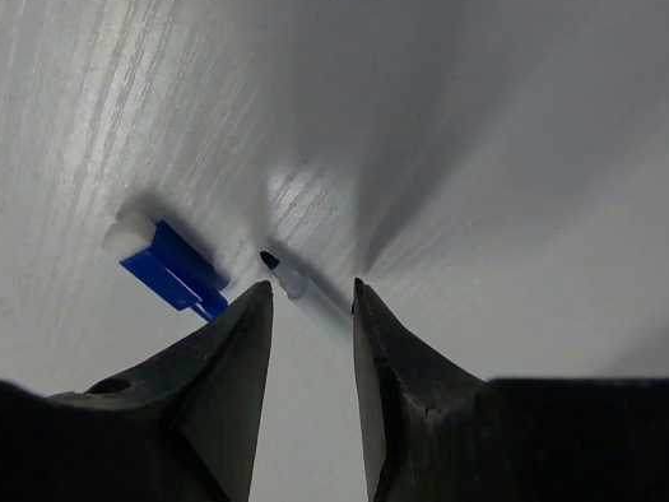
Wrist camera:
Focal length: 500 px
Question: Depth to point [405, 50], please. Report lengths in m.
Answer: 0.111 metres.

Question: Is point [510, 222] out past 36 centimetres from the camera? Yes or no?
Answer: No.

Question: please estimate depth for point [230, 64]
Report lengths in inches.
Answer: 4.4 inches.

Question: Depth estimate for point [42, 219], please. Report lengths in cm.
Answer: 13.7 centimetres.

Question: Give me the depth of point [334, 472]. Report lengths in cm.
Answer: 25.1 centimetres.

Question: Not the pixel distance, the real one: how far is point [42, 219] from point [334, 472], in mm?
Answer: 183 millimetres.

